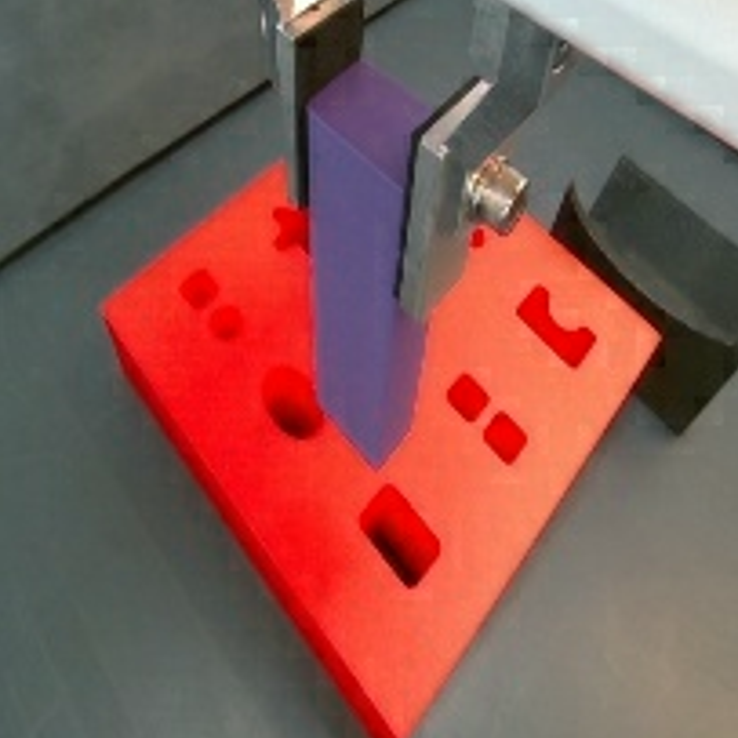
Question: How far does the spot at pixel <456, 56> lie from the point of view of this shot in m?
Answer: 0.512

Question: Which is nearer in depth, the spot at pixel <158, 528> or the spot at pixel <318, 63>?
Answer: spot at pixel <318, 63>

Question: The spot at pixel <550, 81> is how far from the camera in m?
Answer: 0.101

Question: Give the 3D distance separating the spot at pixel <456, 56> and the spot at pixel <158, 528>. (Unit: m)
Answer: 0.396

